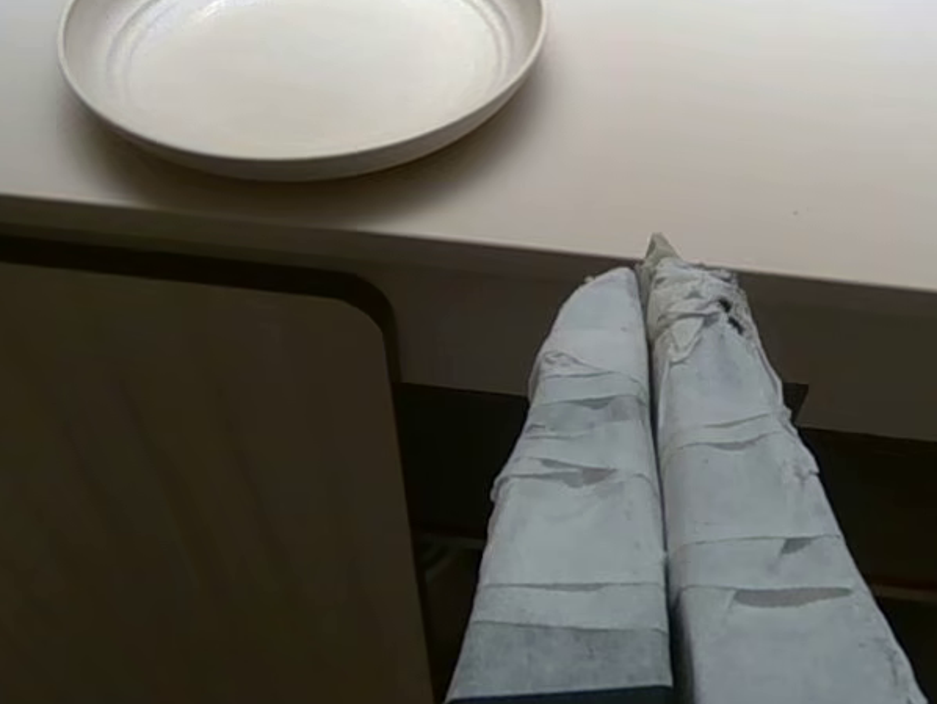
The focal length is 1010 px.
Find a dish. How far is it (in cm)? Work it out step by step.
Pixel: (303, 33)
Edge pixels: (58, 39), (542, 39)
Size in the image = 542 - 58 = 484 px
Physical size: about 19.7 cm
Depth = focal length * physical size / size in the image = 1010 * 19.7 / 484 = 41.1 cm
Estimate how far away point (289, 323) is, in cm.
40.6
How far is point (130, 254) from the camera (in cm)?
39.7
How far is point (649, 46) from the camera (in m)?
0.456
